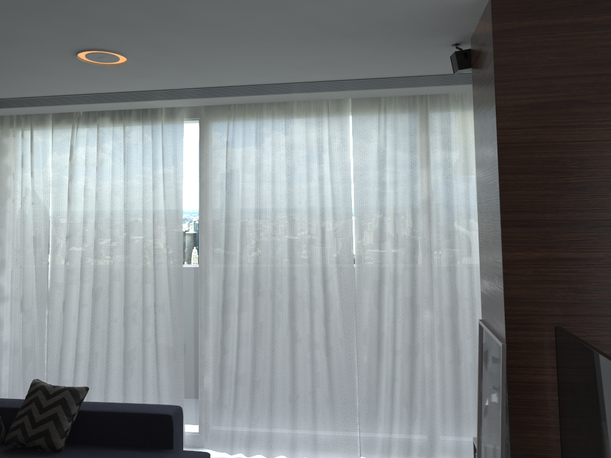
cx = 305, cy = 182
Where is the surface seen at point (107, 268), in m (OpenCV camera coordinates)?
(-1.54, 0.67, 4.10)

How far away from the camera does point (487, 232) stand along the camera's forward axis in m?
2.28

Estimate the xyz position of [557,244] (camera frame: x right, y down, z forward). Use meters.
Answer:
(0.94, 0.23, 1.98)

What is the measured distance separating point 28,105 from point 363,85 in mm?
2441

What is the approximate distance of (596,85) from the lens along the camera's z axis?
1997 millimetres

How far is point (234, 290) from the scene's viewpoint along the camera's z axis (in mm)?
3892

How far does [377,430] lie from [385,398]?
220mm

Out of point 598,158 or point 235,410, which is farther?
point 235,410

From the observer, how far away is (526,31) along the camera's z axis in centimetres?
205

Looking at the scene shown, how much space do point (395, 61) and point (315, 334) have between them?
78.1 inches

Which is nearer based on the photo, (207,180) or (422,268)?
(422,268)

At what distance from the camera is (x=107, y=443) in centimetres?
330

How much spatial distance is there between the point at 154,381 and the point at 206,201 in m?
1.42

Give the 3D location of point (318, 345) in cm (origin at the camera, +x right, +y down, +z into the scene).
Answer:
(9, 117, 376)

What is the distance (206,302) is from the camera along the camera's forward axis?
12.7 ft

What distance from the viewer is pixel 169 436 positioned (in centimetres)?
324

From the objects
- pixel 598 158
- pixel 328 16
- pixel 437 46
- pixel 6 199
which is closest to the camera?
pixel 598 158

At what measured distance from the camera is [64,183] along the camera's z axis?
4192 mm

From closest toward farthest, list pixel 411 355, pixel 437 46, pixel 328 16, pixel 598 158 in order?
pixel 598 158 < pixel 328 16 < pixel 437 46 < pixel 411 355

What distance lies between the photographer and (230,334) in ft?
12.6

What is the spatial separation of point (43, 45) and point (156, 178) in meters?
1.59

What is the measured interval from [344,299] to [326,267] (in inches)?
10.1

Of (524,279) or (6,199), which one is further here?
(6,199)
